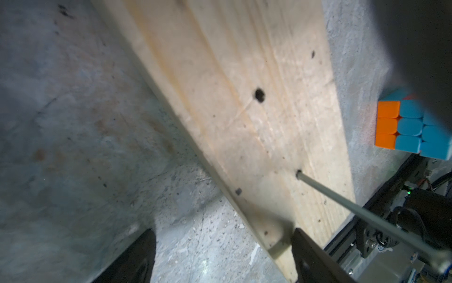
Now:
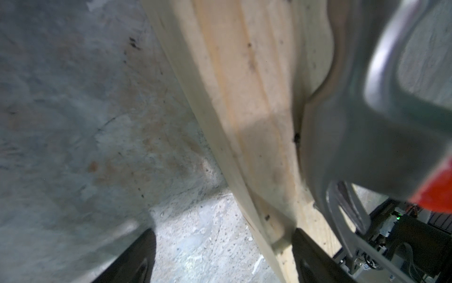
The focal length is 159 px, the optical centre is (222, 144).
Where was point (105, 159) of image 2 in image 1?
[53, 146]
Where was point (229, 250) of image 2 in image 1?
[218, 240]
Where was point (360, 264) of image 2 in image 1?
[372, 245]
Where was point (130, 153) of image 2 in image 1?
[81, 137]
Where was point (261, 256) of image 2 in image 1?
[257, 245]
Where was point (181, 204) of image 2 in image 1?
[152, 192]
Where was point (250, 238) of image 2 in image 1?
[241, 226]
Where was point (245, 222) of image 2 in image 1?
[232, 209]
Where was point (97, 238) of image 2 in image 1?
[58, 235]
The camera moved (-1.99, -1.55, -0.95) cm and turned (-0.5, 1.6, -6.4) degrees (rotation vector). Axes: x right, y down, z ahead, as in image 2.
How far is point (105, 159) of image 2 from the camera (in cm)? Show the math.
Match in image 1: (53, 146)
Lens distortion: small
Corrected for the turn = (53, 146) rotated by (0.5, -1.6, 6.4) degrees = (44, 125)
Parallax in x = 44 - 105 = -61 px
Pixels from centre = 44 - 222 = -178 px
Depth = (focal length · move right - pixels from centre · move ahead) / parallax = (159 · (-1.99) - (-178) · (-0.95)) / (-61) = (-316.41 - 169.1) / (-61) = -485.51 / (-61) = 8.0 cm
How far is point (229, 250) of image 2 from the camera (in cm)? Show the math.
Match in image 1: (218, 240)
Lens distortion: small, but non-square pixels can throw off triangulation
Estimated depth ≈ 13.3 cm
